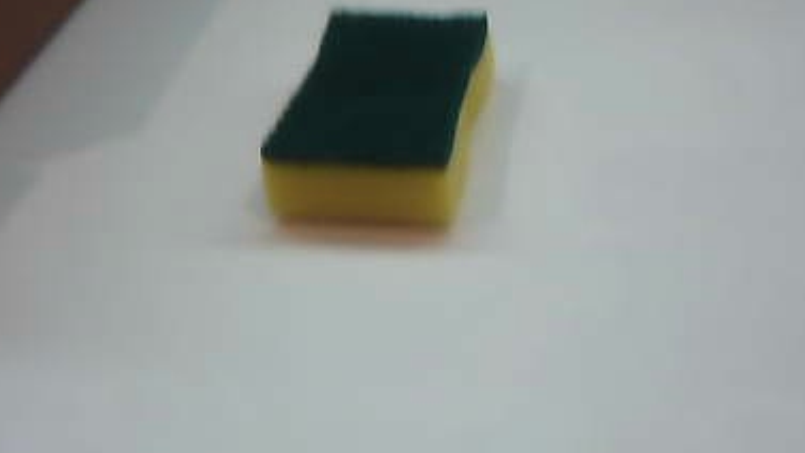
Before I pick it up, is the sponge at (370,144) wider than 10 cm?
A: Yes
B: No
B
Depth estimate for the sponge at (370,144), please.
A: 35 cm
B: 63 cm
A
